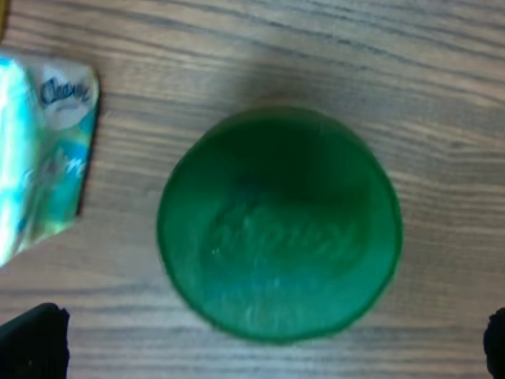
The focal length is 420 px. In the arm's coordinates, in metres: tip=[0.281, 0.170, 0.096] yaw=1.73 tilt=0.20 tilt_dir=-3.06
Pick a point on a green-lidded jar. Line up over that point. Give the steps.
Green-lidded jar: at (281, 226)
Spot straight below the gripper: (285, 285)
Error right in the picture: about -0.001 m
Error up in the picture: about 0.016 m
Picture right, in the arm's axes = (cos(yaw), sin(yaw)) = (cos(1.73), sin(1.73)) = (-0.159, 0.987)
Picture up, in the arm's axes = (-sin(yaw), cos(yaw)) = (-0.987, -0.159)
Move = error right * picture right + error up * picture up = -0.001 * (-0.159, 0.987) + 0.016 * (-0.987, -0.159) = (-0.016, -0.004) m
Goal = tip + move = (0.281, 0.170) + (-0.016, -0.004) = (0.265, 0.166) m
Length of the move = sqrt((-0.016)^2 + (-0.004)^2) = 0.016 m
Lined up to begin with (within 0.02 m)? 0.016 < 0.02, so yes
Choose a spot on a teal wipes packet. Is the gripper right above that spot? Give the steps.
Teal wipes packet: at (23, 97)
Spot straight below the gripper: (285, 285)
Error right in the picture: about -0.087 m
Error up in the picture: about 0.048 m
Picture right, in the arm's axes = (cos(yaw), sin(yaw)) = (cos(1.73), sin(1.73)) = (-0.159, 0.987)
Picture up, in the arm's axes = (-sin(yaw), cos(yaw)) = (-0.987, -0.159)
Move = error right * picture right + error up * picture up = -0.087 * (-0.159, 0.987) + 0.048 * (-0.987, -0.159) = (-0.034, -0.094) m
Goal = tip + move = (0.281, 0.170) + (-0.034, -0.094) = (0.247, 0.076) m
Length of the move = sqrt((-0.034)^2 + (-0.094)^2) = 0.100 m
Lined up (within 0.02 m)? 0.100 >= 0.02, so no
